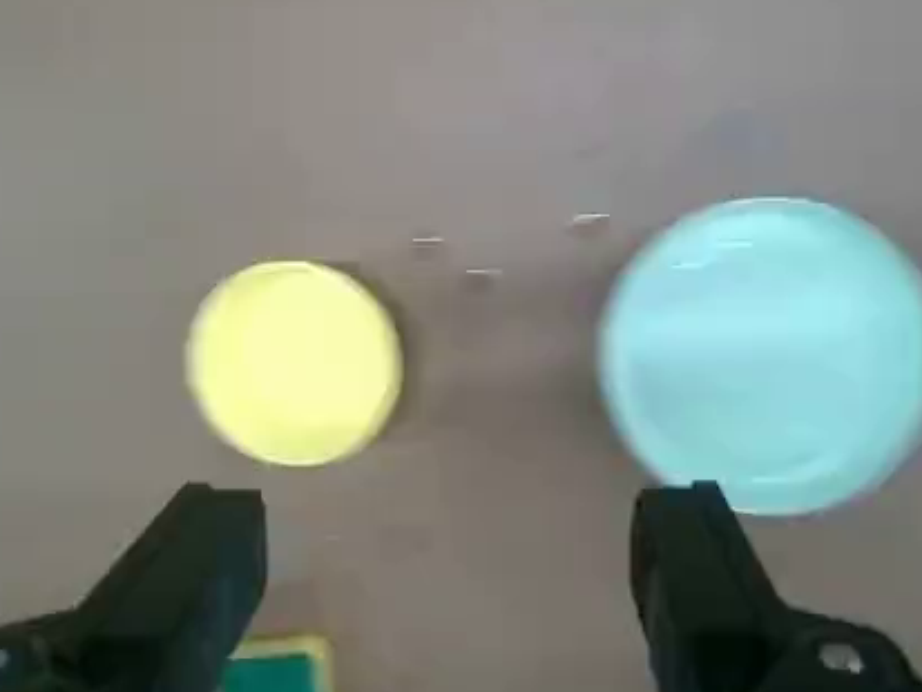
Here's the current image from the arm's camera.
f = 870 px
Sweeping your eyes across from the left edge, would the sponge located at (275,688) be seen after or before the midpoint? Before
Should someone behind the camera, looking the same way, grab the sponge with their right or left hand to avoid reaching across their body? Left
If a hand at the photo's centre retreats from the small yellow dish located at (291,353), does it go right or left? Right
